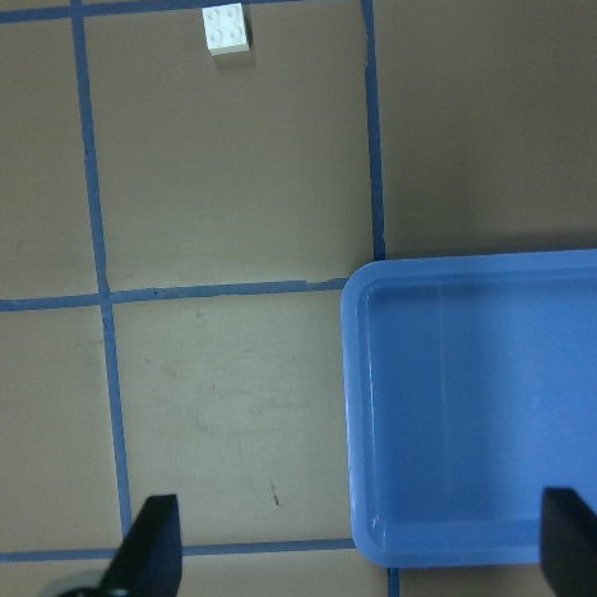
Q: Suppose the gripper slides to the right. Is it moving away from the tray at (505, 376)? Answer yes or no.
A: No.
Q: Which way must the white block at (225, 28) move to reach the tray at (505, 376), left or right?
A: right
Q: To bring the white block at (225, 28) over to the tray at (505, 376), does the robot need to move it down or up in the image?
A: down
